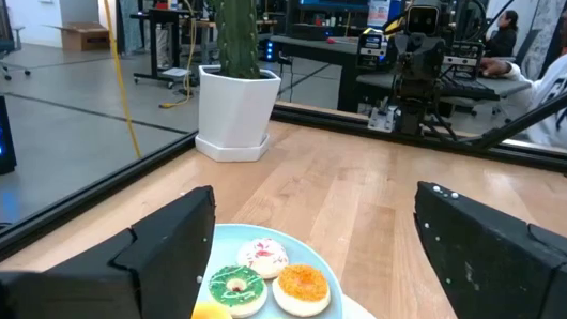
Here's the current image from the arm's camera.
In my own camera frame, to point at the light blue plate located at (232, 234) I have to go down.
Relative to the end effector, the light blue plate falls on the left.
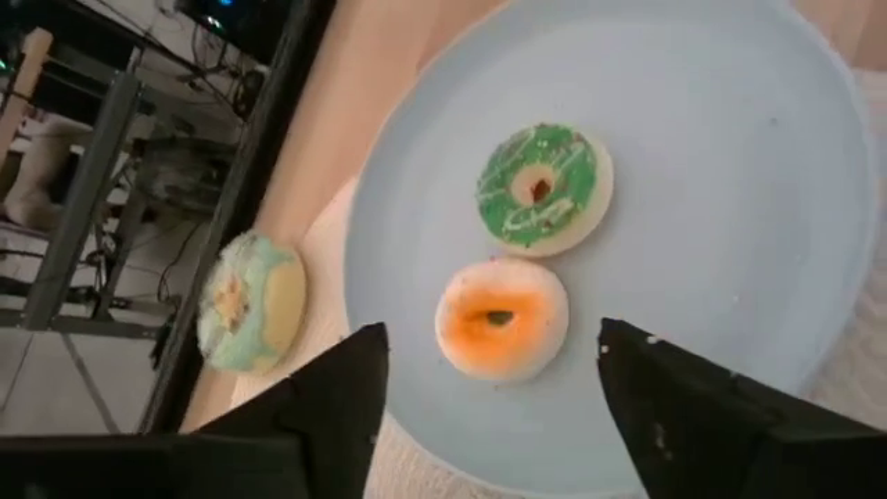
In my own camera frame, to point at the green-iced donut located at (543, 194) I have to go up.
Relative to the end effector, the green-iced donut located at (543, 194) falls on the right.
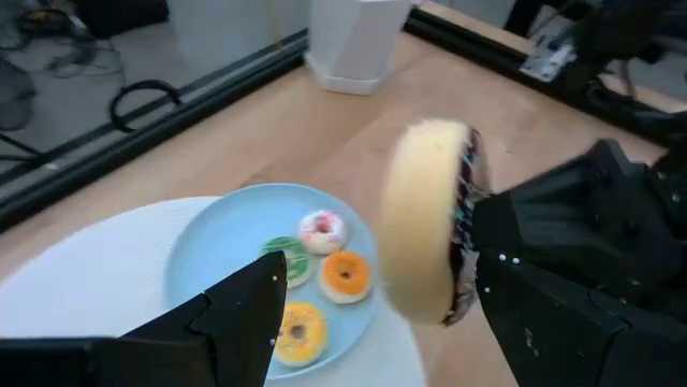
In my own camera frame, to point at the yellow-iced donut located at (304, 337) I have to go down.
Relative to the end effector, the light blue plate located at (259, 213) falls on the left.
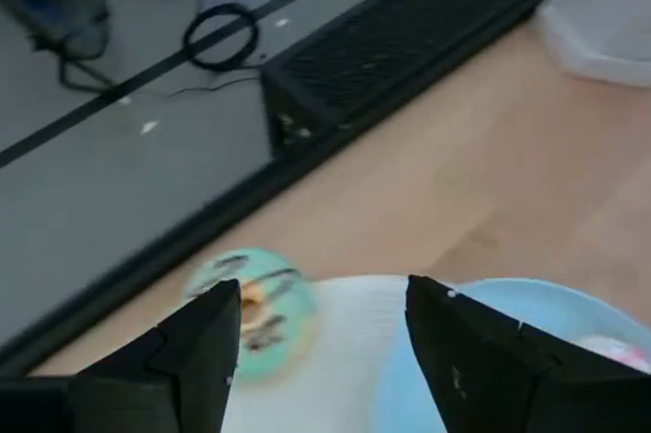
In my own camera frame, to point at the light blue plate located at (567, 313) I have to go down.
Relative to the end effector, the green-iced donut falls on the left.
